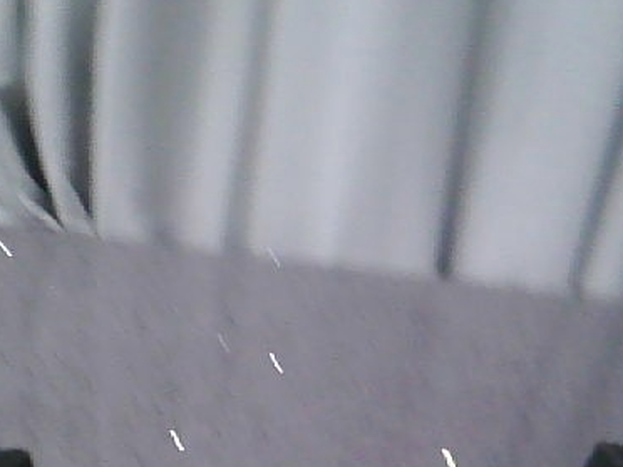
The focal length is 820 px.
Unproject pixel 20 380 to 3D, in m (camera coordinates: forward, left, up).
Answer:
(0.497, 0.176, -0.090)

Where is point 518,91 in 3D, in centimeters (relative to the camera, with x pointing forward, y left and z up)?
(61.5, -15.3, 10.5)

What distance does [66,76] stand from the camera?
635mm

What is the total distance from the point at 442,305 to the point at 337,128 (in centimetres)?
16.0

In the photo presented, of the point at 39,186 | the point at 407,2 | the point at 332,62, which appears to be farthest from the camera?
the point at 39,186

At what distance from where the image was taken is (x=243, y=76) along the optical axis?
660 millimetres

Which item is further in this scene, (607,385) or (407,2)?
(407,2)

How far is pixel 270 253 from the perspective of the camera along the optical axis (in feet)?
2.252

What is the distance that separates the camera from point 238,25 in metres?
0.648

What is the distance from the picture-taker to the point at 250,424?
0.478 m

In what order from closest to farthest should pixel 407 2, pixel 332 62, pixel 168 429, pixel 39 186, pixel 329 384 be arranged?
1. pixel 168 429
2. pixel 329 384
3. pixel 407 2
4. pixel 332 62
5. pixel 39 186

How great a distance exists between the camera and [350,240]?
2.226ft

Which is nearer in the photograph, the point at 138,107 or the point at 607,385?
the point at 607,385

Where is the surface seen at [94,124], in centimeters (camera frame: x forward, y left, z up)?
(65.4, 17.0, 8.5)

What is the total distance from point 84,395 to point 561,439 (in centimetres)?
28.9

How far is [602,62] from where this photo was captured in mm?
592

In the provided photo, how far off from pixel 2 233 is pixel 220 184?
0.596 feet

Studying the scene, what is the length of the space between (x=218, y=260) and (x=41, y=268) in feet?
0.448

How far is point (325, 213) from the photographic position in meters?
0.679

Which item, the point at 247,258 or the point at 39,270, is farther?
the point at 247,258

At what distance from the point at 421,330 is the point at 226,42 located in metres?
0.271

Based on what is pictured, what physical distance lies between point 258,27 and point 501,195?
23.1 centimetres

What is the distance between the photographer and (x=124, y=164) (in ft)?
2.185
